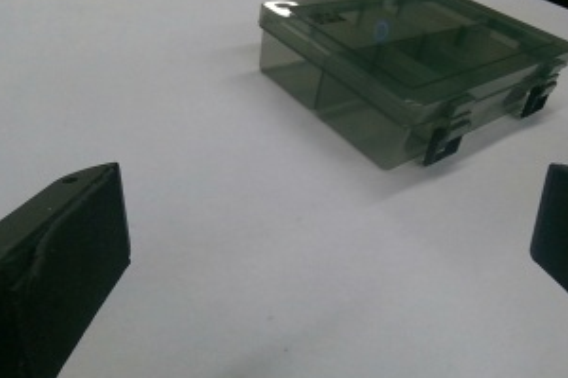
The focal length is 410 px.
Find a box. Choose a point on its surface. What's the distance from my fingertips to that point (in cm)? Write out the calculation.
Where the fingertips would meet: at (322, 177), depth: about 11.2 cm
Box: at (409, 63), depth: about 23.7 cm
Ahead = object depth - fingertip depth = 23.7 - 11.2 = 12.5 cm
Right of the fingertips: about 6.2 cm
Down from the fingertips: about -6.4 cm
Straight-line distance = sqrt(ahead^2 + right^2 + down^2) = sqrt(12.5^2 + 6.2^2 + (-6.4)^2) = 15.4 cm
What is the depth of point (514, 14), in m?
0.507
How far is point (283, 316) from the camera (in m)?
0.155
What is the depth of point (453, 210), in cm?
21.4
